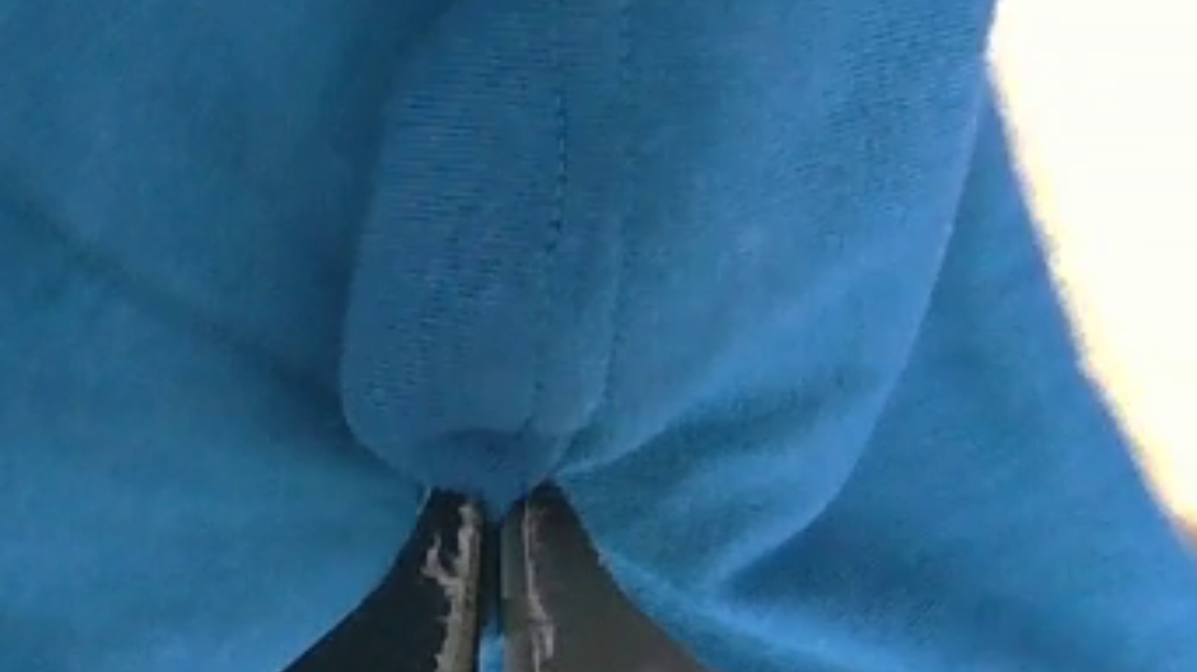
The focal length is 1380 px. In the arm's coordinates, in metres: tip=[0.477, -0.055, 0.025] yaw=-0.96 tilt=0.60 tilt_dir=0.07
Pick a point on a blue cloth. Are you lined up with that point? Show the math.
Blue cloth: pixel (323, 19)
Spot straight below the gripper: (479, 478)
Gap right in the picture ≈ -0.016 m
Gap up in the picture ≈ 0.052 m
Picture right, in the arm's axes = (cos(yaw), sin(yaw)) = (cos(-0.96), sin(-0.96)) = (0.574, -0.819)
Picture up, in the arm's axes = (-sin(yaw), cos(yaw)) = (0.819, 0.574)
Move = gap right * picture right + gap up * picture up = -0.016 * (0.574, -0.819) + 0.052 * (0.819, 0.574) = (0.033, 0.043) m
New position = tip + move = (0.477, -0.055) + (0.033, 0.043) = (0.510, -0.012) m
Length of the move = sqrt(0.033^2 + 0.043^2) = 0.054 m
Lined up (within 0.02 m)? 0.054 >= 0.02, so no
